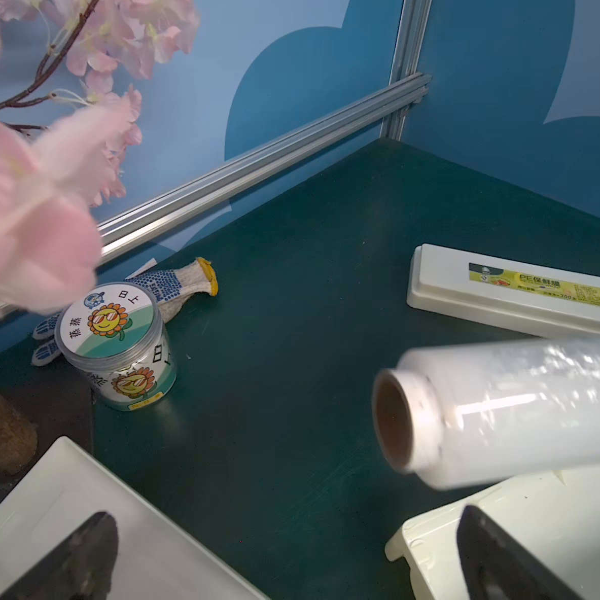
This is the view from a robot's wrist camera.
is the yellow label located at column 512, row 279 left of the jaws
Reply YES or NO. NO
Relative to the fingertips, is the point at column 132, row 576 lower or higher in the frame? lower
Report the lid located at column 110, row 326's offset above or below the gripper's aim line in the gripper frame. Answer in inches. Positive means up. -1.6
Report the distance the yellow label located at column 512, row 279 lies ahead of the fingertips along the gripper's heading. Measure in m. 0.298
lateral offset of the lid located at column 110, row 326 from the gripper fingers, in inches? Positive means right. -5.6
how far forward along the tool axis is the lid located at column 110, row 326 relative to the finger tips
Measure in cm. 18.1
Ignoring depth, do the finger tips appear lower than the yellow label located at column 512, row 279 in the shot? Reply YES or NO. YES
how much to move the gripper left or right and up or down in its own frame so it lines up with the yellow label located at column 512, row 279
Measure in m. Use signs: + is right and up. (0.256, -0.049)
